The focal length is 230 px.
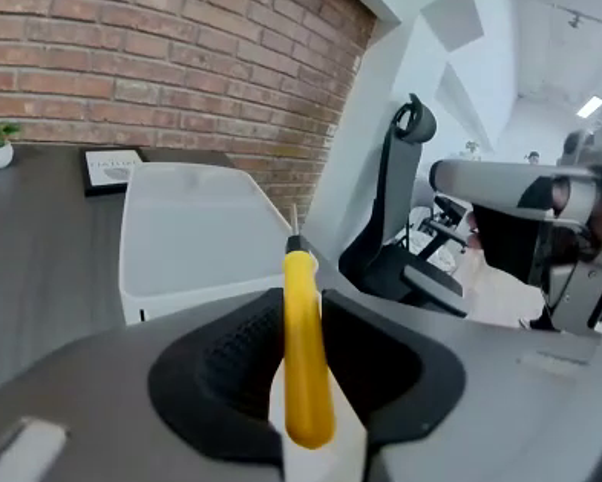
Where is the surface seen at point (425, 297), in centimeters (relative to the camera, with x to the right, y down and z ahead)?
(36.1, 17.9, 65.2)

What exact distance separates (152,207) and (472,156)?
2.193 metres

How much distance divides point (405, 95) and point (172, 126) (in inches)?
34.00

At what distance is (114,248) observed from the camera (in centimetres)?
26.9

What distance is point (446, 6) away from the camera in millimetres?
478

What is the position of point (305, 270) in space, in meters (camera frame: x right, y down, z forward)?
(0.002, 0.016, 0.128)

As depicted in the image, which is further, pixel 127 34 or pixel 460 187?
pixel 127 34

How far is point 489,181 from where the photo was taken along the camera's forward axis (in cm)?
11.6

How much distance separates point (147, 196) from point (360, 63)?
0.942 meters

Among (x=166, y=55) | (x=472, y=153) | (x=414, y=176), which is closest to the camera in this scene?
(x=166, y=55)

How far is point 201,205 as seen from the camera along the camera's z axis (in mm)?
285

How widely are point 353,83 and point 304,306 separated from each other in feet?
3.218

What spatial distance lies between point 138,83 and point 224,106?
247mm

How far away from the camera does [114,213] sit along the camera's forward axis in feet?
1.024

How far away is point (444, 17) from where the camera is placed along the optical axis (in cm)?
53.4

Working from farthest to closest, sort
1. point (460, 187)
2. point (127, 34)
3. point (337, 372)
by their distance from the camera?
1. point (127, 34)
2. point (460, 187)
3. point (337, 372)

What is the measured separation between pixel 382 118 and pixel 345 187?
0.323 metres

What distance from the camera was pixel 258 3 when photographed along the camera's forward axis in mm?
411

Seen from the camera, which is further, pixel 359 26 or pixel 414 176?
pixel 414 176

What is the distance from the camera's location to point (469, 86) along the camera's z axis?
118.2 centimetres

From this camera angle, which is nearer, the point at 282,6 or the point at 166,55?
the point at 166,55

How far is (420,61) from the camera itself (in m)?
0.687

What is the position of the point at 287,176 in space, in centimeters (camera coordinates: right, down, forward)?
(-5.7, -26.1, 91.6)
